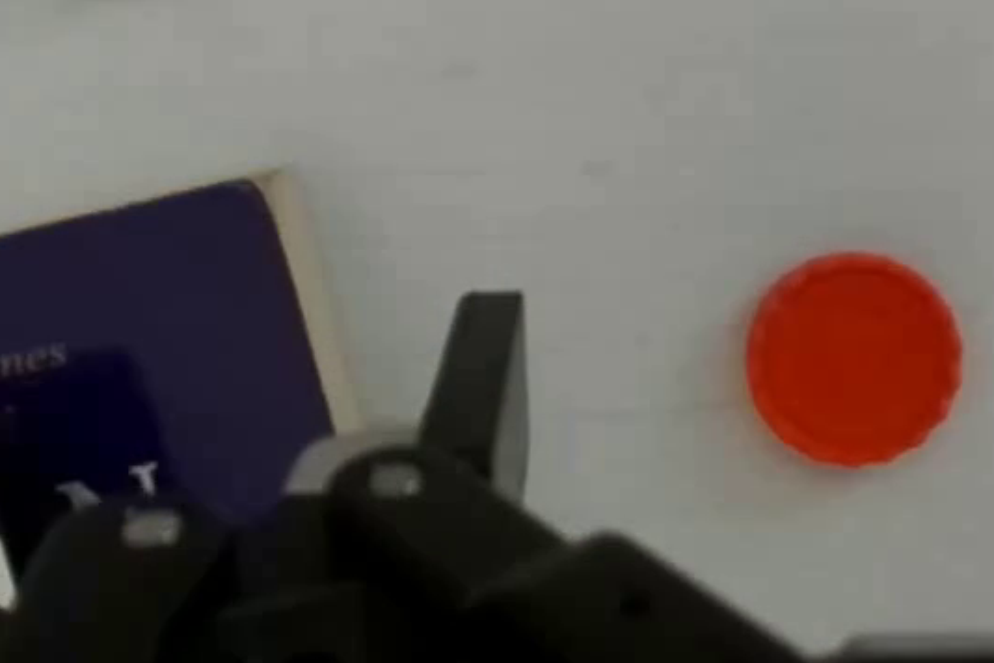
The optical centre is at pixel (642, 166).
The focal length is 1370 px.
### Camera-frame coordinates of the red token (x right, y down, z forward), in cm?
[3.1, 2.4, 20.1]

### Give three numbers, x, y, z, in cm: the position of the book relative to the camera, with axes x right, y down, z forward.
[-6.9, 2.3, 17.4]

